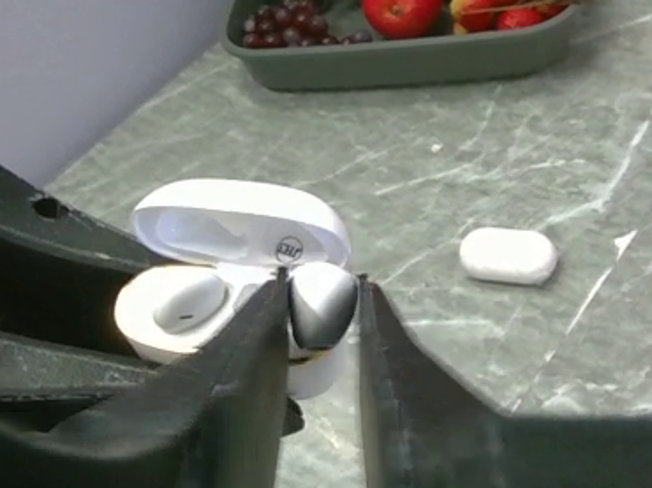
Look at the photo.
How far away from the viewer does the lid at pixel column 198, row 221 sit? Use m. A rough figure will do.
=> I'd estimate 0.16 m.
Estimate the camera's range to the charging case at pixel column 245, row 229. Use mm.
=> Depth: 163 mm.
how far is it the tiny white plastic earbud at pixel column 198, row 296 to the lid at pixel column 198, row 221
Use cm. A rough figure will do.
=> 2 cm
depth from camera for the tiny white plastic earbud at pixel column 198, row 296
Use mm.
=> Estimated at 158 mm.
